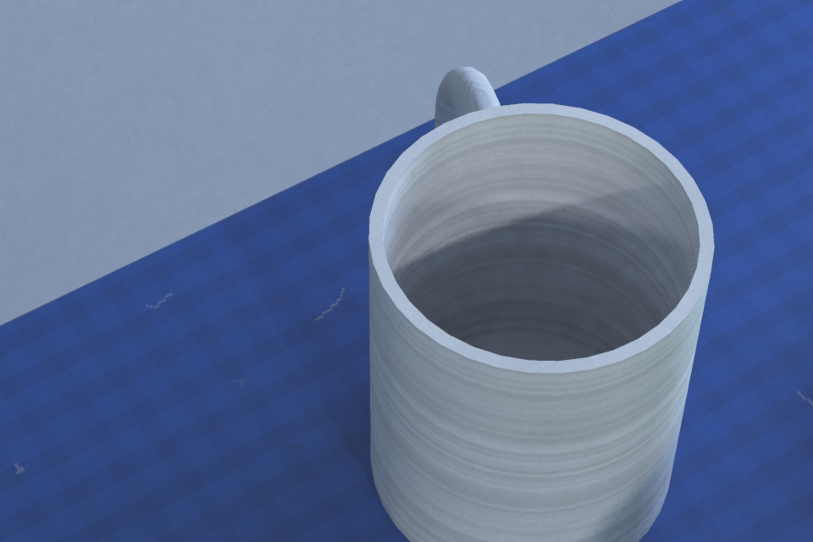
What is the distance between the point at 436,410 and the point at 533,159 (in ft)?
0.218

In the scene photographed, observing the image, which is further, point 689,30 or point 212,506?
point 689,30

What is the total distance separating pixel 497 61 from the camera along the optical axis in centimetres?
166.3

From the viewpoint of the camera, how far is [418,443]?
473 mm

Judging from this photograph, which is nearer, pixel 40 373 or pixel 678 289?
pixel 678 289

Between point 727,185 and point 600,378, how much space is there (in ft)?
0.497

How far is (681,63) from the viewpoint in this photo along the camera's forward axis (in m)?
0.603

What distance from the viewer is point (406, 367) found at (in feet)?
1.497

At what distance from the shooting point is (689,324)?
449 millimetres

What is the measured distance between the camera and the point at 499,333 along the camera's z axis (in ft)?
1.775

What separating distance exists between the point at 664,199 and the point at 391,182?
61 mm

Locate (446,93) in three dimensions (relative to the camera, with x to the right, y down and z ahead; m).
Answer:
(0.009, -0.041, 0.505)

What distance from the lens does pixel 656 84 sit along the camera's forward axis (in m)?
0.598

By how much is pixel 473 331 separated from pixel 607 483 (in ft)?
0.250

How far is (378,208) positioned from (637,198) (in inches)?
2.46

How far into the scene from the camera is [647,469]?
482 mm

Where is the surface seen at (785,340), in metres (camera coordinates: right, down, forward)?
(0.095, 0.018, 0.546)

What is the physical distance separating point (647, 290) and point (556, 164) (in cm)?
3.8

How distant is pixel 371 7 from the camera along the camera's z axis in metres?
1.697

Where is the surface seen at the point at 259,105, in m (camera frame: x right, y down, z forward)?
(-0.110, -0.124, 1.633)

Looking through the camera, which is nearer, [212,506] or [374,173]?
[212,506]

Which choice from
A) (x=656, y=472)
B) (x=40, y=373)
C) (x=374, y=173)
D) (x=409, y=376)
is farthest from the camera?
(x=374, y=173)

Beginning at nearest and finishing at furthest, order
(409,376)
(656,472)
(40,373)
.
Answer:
(409,376)
(656,472)
(40,373)
